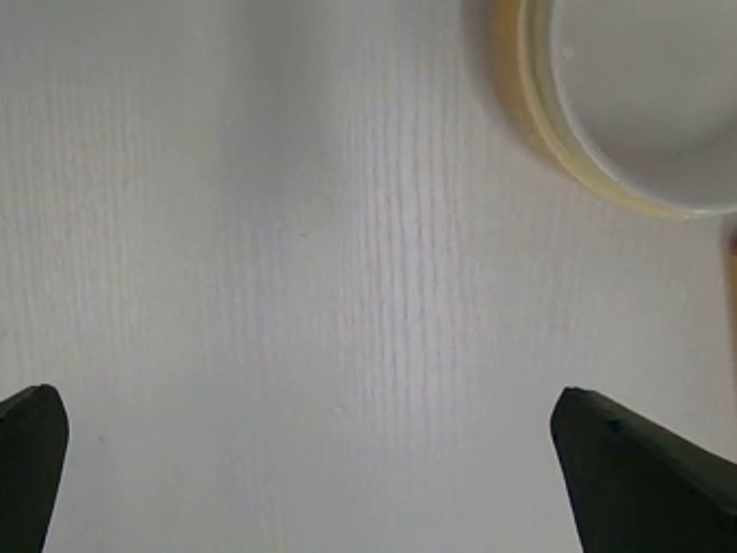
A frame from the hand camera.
side offset from the fingertips to the bowl at 727,16: 140 millimeters right
camera-to-bowl at 727,16 distance: 291 millimeters
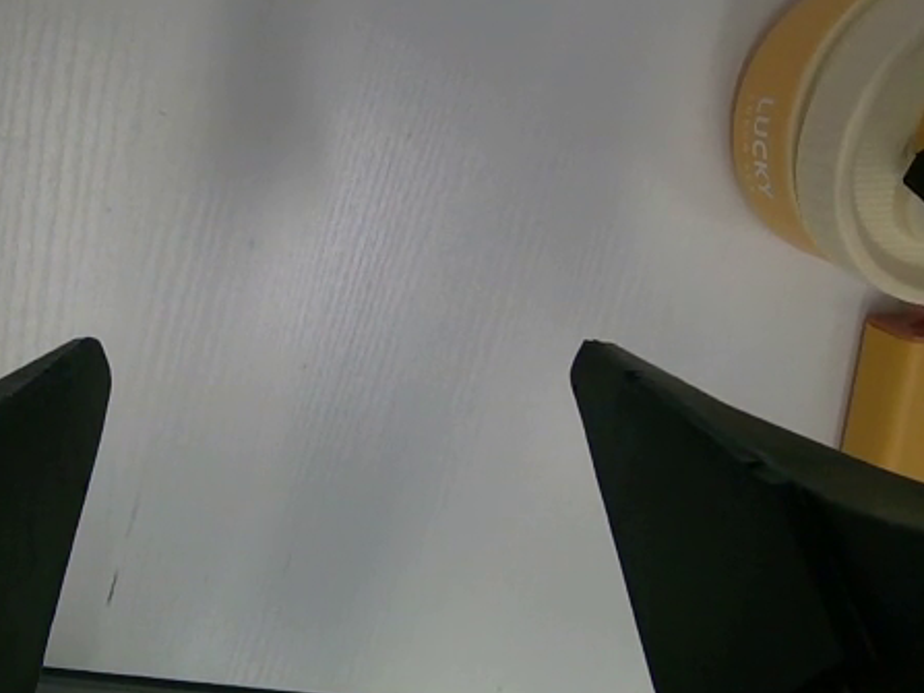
side offset from the fingertips to the box at 819,129: 159 millimeters right
camera-to-box at 819,129 distance: 273 millimeters
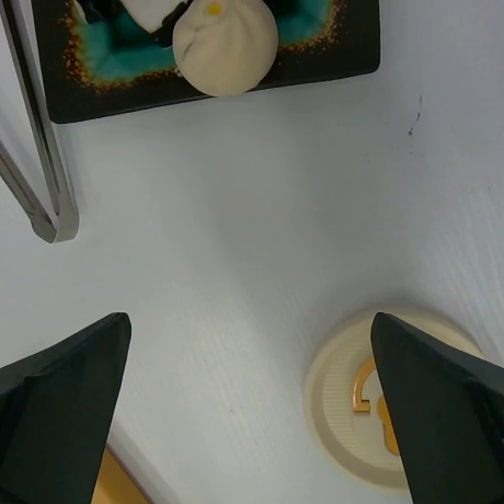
side offset from the fingertips to the food at 225,43: 13 millimeters left
camera-to-food at 225,43 distance: 220 millimeters
